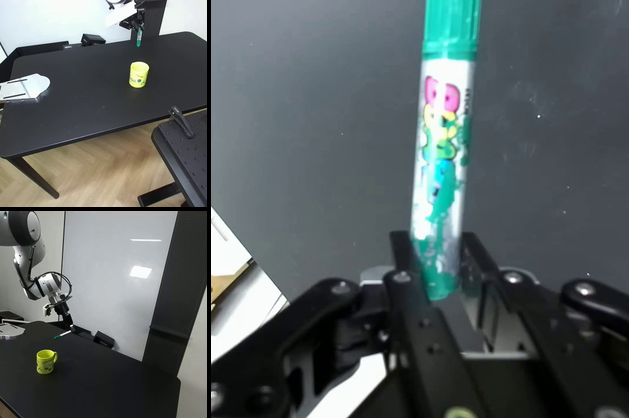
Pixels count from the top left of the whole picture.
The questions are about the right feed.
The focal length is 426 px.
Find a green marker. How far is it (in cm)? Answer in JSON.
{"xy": [442, 144], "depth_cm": 14.8}
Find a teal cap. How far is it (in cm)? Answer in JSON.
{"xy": [452, 26], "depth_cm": 13.8}
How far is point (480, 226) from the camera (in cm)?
42.4
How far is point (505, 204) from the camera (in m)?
0.39
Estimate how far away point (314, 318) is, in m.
0.11
